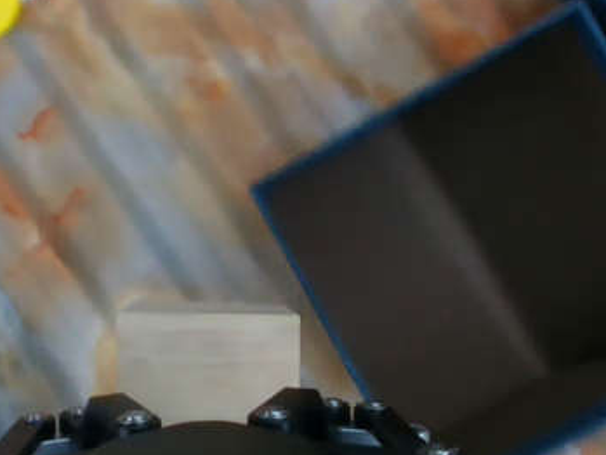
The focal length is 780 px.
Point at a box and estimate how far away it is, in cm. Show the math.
Location: (525, 292)
Edges: (415, 96), (600, 425)
Apparent size = √((600 - 415)² + (425 - 96)²) = 377 px
Physical size ≈ 16.0 cm
Distance = focal length · physical size / apparent size = 780 · 16.0 / 377 = 33.1 cm
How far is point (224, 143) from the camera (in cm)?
37.7
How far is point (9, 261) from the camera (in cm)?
38.5
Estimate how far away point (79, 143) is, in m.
0.38
